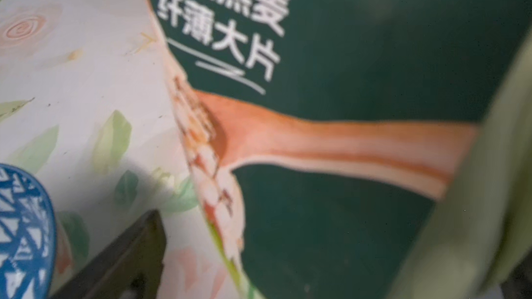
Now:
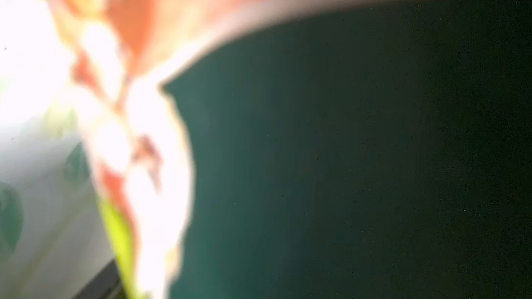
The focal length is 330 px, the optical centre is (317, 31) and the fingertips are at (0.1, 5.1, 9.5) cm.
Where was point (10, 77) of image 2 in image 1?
[57, 129]
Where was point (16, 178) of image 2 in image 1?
[79, 206]
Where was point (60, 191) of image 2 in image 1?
[114, 213]
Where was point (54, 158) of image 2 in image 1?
[105, 189]
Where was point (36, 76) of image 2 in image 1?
[79, 127]
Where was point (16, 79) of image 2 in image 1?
[63, 130]
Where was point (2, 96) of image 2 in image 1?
[54, 145]
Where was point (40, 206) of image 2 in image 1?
[100, 225]
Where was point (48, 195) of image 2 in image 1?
[105, 216]
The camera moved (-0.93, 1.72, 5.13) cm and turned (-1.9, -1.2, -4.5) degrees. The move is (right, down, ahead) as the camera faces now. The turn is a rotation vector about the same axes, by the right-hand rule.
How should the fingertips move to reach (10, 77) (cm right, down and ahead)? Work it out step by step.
Match in image 1: (57, 129)
Lens distortion: small
Without the rotation = (57, 129) rotated by (1.9, 1.2, 4.5) degrees = (64, 96)
Disparity in x = 64 - 10 = 54 px
Pixels from centre = 64 - 317 = -253 px
Depth = (focal length * move right - pixels from centre * move ahead) / disparity = (330 * (-0.93) - (-253) * 5.13) / 54 = (-306.9 - (-1297.89)) / 54 = 990.99 / 54 = 18.4 cm
Right of the camera: about -17.3 cm
Down from the camera: about 2.4 cm
From the fingertips = (right, down, depth) - fingertips = (-17.3, 2.4, 18.4) - (0.1, 5.1, 9.5) = (-17.4, -2.7, 8.9) cm
Would closing now pinch that exact spot? no
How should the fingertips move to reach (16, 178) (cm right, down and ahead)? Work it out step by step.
Match in image 1: (79, 206)
Lens distortion: small
Without the rotation = (79, 206) rotated by (1.9, 1.2, 4.5) degrees = (81, 172)
Disparity in x = 81 - 16 = 65 px
Pixels from centre = 81 - 317 = -236 px
Depth = (focal length * move right - pixels from centre * move ahead) / disparity = (330 * (-0.93) - (-236) * 5.13) / 65 = (-306.9 - (-1210.68)) / 65 = 903.78 / 65 = 13.9 cm
Right of the camera: about -12.8 cm
Down from the camera: about 5.8 cm
From the fingertips = (right, down, depth) - fingertips = (-12.8, 5.8, 13.9) - (0.1, 5.1, 9.5) = (-12.9, 0.7, 4.4) cm
Would closing now pinch that exact spot? no
